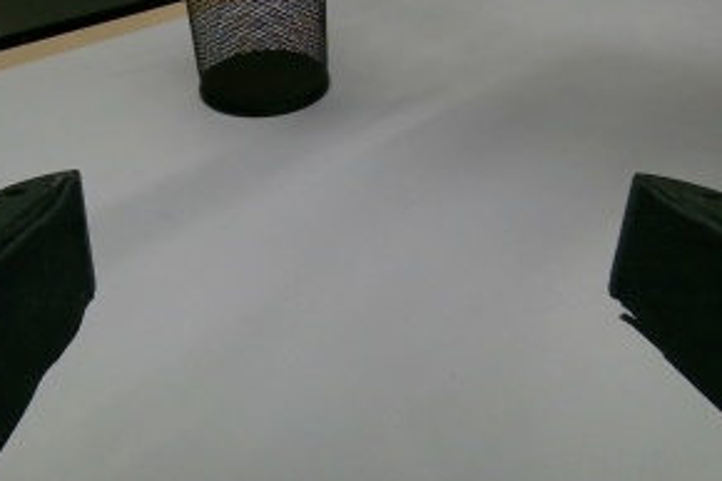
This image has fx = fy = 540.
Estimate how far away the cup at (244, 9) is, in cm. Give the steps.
True span ≈ 7.8 cm
Opposite edges: (187, 9), (324, 9)
Apparent span = 324 - 187 = 137 px
Distance from the camera = focal length × true span / apparent span = 540 × 7.8 / 137 = 30.7 cm
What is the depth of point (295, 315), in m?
0.201
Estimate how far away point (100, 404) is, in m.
0.173
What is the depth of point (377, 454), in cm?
15.8
